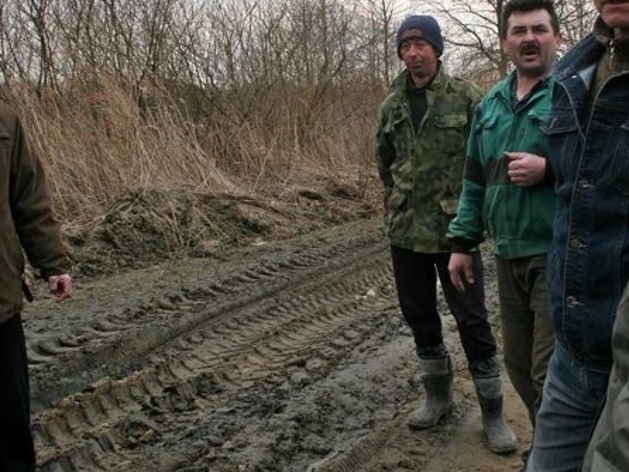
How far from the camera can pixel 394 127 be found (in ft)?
14.3

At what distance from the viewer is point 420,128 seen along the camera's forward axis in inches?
166

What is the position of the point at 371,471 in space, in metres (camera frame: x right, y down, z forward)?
(0.27, 1.12, 4.01)

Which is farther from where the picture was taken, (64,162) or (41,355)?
(64,162)

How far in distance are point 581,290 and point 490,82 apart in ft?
80.5

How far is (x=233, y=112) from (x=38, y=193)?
897 centimetres

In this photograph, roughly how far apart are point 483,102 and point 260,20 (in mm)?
10829

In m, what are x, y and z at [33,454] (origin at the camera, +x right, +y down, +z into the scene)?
(-1.26, 0.98, 3.72)

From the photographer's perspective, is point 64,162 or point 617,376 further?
point 64,162

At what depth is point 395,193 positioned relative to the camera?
4.30 meters

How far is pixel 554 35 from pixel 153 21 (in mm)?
9277

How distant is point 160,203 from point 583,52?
7247 mm

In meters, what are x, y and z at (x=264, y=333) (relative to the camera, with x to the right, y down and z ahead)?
(-0.37, 0.71, 6.07)

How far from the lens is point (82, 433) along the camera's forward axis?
14.2ft

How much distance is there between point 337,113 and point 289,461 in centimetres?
1158

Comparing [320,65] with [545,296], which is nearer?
[545,296]

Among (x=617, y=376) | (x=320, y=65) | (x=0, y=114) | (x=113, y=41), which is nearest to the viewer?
(x=617, y=376)

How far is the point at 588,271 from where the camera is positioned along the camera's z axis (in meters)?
2.13

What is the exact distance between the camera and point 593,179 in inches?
83.3

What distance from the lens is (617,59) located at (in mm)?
2185

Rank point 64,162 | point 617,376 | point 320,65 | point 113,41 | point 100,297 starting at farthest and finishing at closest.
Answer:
point 320,65
point 113,41
point 64,162
point 100,297
point 617,376

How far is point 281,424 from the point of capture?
4415 mm

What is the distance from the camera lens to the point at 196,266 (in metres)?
7.96
